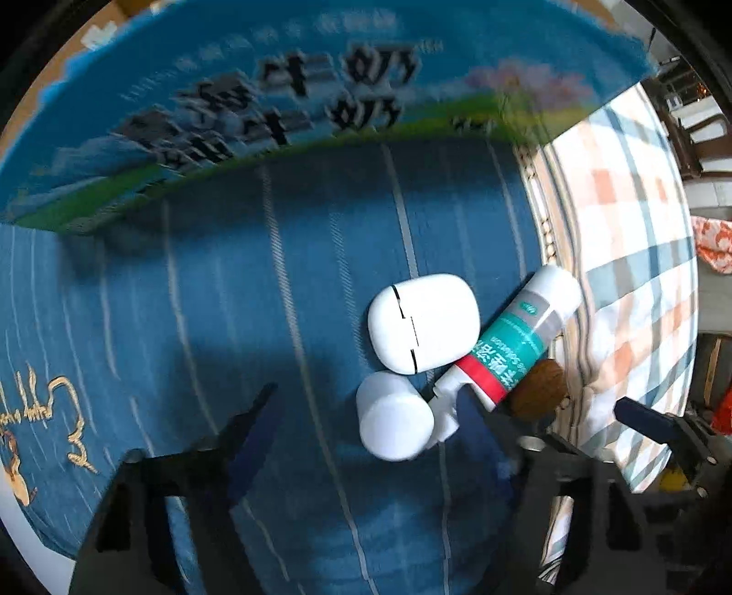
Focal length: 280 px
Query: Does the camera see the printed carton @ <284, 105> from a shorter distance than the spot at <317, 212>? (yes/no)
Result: yes
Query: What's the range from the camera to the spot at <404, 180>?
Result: about 11.9 centimetres
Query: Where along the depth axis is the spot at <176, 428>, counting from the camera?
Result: about 11.7 centimetres
